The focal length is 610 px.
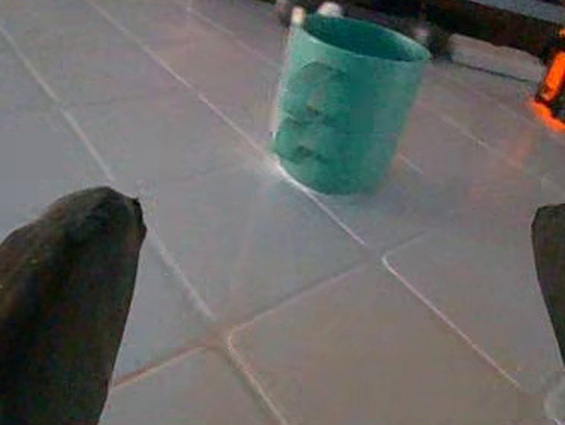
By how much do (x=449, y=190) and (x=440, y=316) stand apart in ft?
0.46

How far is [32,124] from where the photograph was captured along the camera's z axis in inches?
14.47

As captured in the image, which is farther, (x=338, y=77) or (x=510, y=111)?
(x=510, y=111)

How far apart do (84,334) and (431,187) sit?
0.36 meters

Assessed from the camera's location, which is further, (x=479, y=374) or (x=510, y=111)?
(x=510, y=111)

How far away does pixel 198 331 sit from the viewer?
0.823 feet

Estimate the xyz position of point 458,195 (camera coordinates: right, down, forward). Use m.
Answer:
(0.119, -0.012, 0.408)

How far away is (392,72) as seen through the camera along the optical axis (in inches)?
12.60

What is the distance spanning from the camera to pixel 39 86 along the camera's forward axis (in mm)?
417

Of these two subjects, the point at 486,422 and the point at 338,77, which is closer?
the point at 486,422

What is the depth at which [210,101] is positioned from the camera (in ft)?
1.49

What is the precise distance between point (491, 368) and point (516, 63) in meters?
0.53

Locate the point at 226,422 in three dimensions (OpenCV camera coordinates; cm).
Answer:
(-2.0, 7.4, 21.7)

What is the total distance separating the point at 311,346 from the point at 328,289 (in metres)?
0.04

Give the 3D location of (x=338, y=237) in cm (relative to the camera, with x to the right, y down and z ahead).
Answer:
(3.0, 1.3, 33.3)

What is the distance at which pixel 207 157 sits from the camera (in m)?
0.38

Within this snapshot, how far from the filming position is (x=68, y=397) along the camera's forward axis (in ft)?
0.24

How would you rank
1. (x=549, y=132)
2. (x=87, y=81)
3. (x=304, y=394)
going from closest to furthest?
(x=304, y=394)
(x=87, y=81)
(x=549, y=132)

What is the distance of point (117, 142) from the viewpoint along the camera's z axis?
37.1 cm

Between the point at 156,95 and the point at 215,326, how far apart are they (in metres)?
0.24

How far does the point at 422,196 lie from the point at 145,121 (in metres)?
0.19

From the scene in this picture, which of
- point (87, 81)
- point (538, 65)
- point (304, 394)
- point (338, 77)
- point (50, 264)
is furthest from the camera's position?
point (538, 65)

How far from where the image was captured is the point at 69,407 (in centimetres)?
7.3
